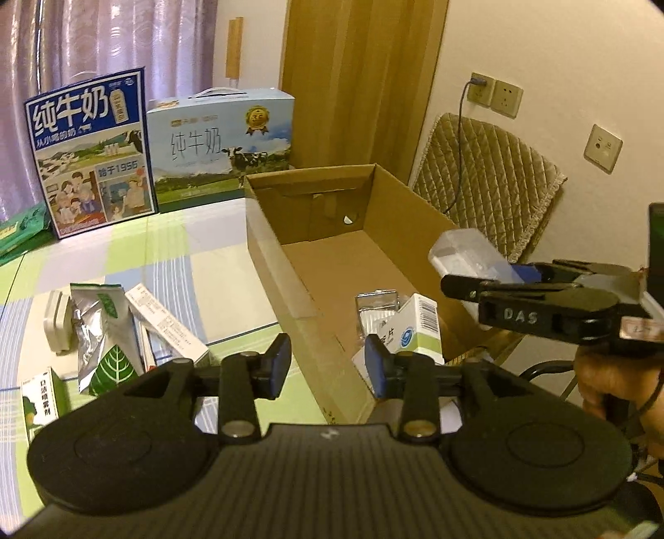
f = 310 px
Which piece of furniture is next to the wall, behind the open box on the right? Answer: A chair with a quilted back
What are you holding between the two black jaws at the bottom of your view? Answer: Nothing
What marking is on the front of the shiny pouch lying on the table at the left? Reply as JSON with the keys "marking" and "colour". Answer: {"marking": "leaf", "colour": "green"}
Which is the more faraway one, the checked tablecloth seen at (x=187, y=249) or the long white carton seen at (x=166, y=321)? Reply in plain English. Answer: That would be the checked tablecloth.
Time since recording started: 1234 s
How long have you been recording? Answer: 1234 s
